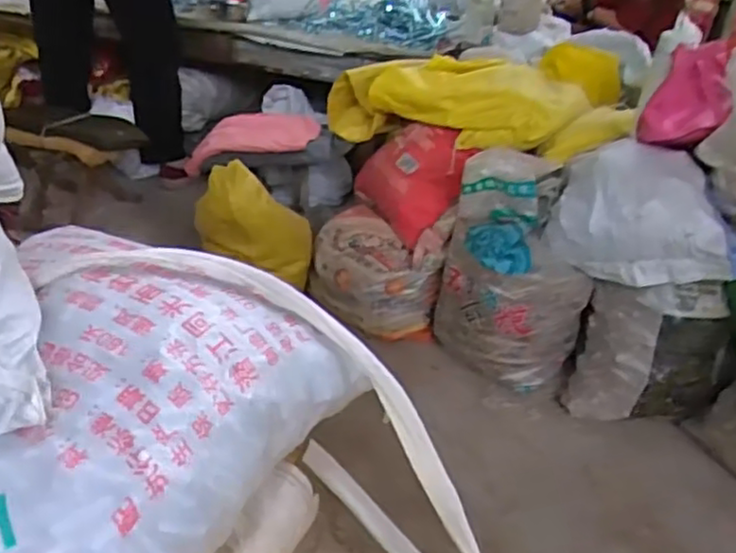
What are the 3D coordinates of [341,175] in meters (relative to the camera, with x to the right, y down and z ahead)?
(-0.086, -0.334, 2.301)

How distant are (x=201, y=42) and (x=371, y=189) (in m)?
1.09

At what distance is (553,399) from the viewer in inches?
61.11

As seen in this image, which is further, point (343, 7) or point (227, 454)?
point (343, 7)

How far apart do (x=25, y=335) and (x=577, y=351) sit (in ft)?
3.98

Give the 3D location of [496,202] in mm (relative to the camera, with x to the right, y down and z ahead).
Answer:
(257, -149, 1393)

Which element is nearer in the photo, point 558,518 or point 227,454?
point 227,454

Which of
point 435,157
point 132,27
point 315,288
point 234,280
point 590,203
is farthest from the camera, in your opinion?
point 132,27

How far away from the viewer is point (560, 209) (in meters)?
1.37

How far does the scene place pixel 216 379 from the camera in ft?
1.87

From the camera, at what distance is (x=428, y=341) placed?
1.75 metres

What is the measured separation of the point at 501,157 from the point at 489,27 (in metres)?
0.87

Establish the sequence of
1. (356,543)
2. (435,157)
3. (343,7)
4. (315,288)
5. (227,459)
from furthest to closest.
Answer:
(343,7) > (315,288) > (435,157) > (356,543) > (227,459)

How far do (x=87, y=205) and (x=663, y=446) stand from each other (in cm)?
175.4

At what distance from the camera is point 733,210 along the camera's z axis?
123.6 centimetres

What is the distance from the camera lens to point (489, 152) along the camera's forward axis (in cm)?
134.4

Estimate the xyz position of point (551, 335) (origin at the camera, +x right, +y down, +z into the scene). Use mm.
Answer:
(412, 133, 1564)

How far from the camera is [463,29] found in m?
2.08

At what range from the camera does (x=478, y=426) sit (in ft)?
5.14

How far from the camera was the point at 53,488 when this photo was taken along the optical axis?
0.46 meters

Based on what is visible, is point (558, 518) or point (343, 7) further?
point (343, 7)

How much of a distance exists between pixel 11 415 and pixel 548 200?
1117mm

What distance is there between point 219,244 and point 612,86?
991 mm
